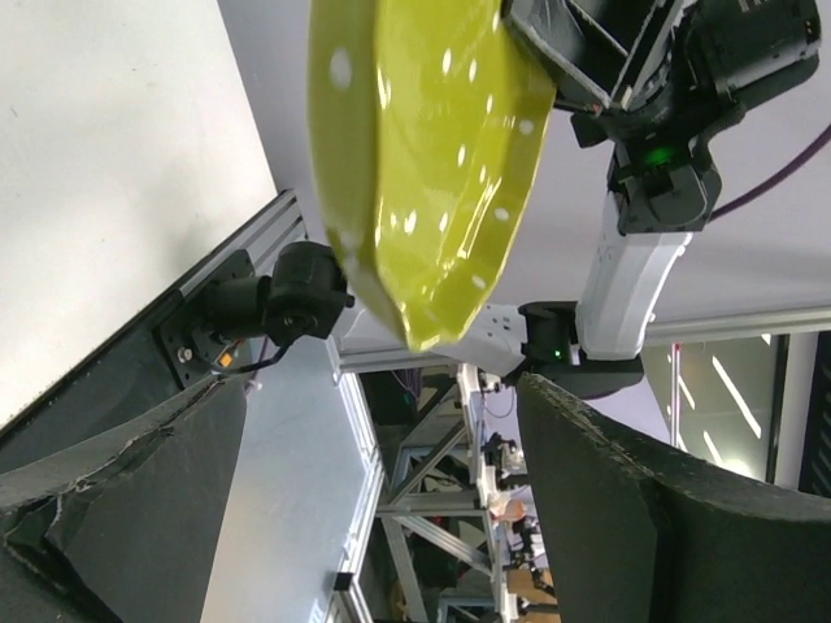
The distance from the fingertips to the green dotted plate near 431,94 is 111 mm.
